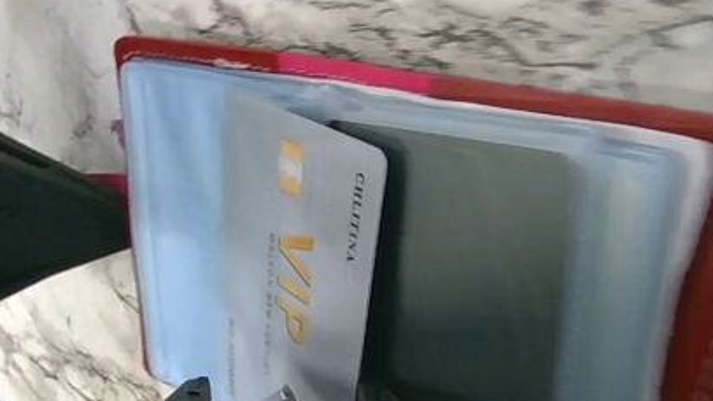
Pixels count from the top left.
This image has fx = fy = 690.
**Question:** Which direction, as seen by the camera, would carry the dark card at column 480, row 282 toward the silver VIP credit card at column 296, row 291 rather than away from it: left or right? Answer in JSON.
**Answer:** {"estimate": "left"}

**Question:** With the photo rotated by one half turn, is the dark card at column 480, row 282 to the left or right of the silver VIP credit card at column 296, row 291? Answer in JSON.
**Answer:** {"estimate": "left"}

